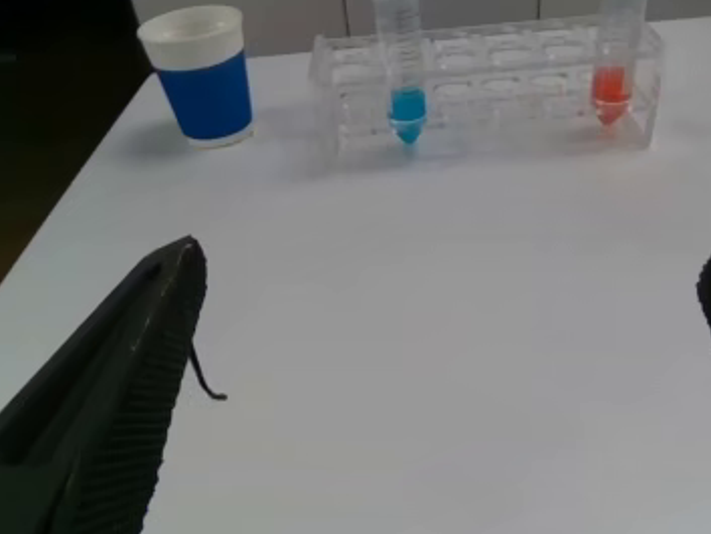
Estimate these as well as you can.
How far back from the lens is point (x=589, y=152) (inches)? 18.1 inches.
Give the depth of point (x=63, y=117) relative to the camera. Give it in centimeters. 247.8 centimeters.
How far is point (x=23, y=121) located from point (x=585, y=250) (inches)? 101.0 inches.
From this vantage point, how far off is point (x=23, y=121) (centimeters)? 248.6 centimeters.
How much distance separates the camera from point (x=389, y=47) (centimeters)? 45.4 centimeters.
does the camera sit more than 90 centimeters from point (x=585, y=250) No.
